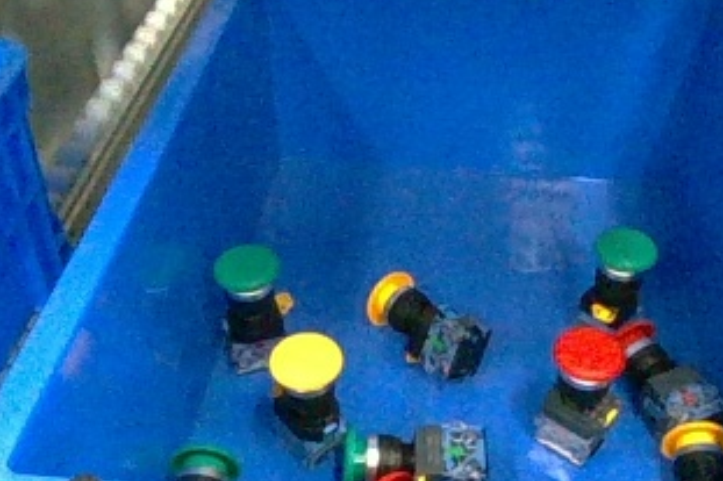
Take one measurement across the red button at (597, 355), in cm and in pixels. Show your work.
Actual size ≈ 3.9 cm
Endpoints: (554, 355), (624, 355)
Size in the image = 624 - 554 = 70 px
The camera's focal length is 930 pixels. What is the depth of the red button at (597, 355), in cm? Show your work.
Depth = focal length * actual size / size in the image = 930 * 3.9 / 70 = 51.8 cm
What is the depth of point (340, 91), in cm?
74.9
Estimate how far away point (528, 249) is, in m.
0.701
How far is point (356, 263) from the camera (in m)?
0.683
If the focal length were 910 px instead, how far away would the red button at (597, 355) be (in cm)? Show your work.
Depth = focal length * actual size / size in the image = 910 * 3.9 / 70 = 50.7 cm
